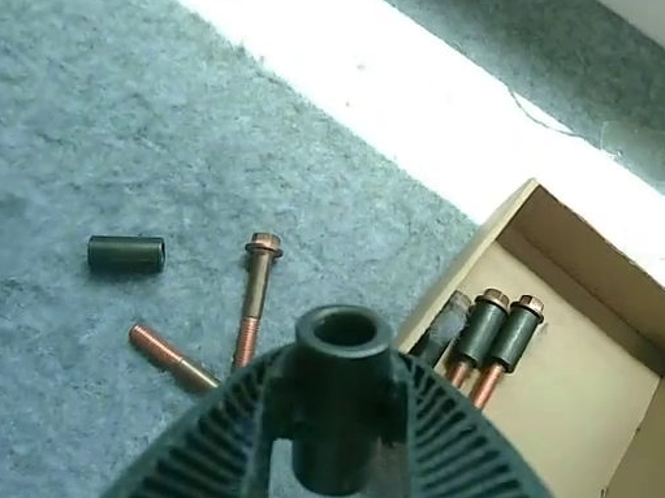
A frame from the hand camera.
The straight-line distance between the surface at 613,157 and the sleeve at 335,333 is 349 mm.
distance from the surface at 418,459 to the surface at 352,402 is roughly 20 mm
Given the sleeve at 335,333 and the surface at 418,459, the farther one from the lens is the sleeve at 335,333.
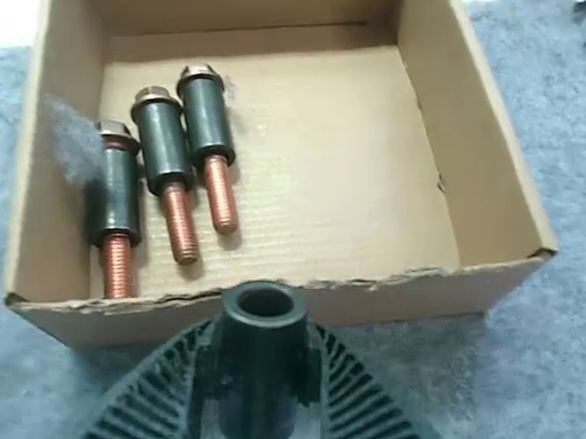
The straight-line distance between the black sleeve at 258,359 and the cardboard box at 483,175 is 113 mm.
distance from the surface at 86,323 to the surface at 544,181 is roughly 188 mm
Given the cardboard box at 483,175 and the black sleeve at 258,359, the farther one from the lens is the cardboard box.
